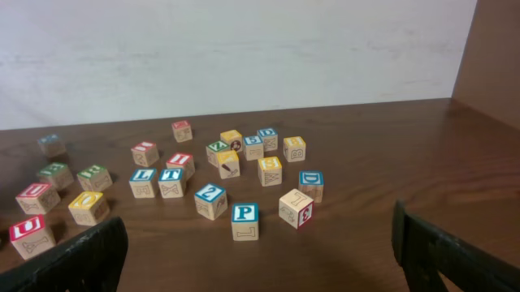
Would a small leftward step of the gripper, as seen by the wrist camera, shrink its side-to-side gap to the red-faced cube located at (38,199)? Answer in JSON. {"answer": "yes"}
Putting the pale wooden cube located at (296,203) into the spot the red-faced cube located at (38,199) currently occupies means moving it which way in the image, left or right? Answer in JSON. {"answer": "left"}
